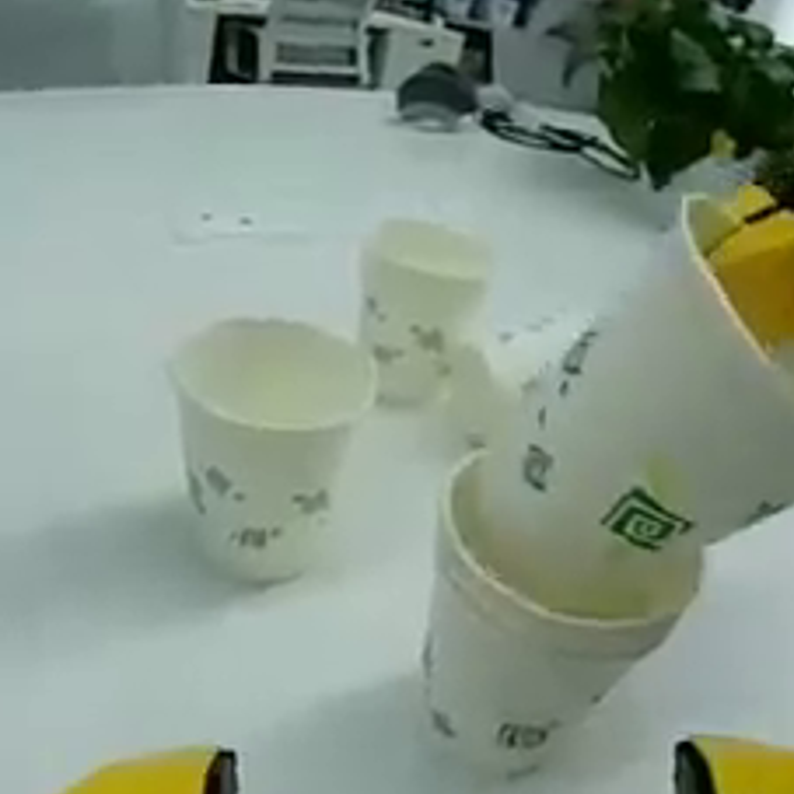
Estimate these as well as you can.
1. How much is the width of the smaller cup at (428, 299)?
6.3 cm.
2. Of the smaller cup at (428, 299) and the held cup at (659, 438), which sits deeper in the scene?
The smaller cup.
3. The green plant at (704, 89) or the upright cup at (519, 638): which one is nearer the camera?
The upright cup.
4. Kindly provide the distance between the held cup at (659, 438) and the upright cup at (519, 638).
6.6 cm.
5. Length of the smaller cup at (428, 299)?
10.3 cm.
